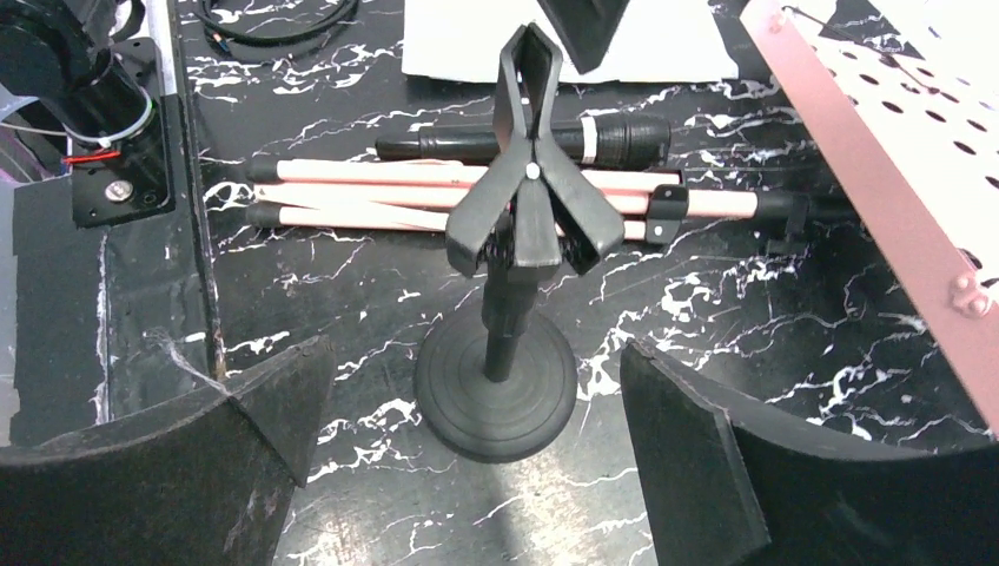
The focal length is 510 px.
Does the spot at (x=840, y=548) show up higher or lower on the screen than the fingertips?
lower
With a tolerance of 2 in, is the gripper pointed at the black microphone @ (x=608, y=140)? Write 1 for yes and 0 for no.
0
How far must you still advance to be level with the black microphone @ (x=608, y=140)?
261 mm
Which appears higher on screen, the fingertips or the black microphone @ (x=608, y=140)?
the black microphone @ (x=608, y=140)
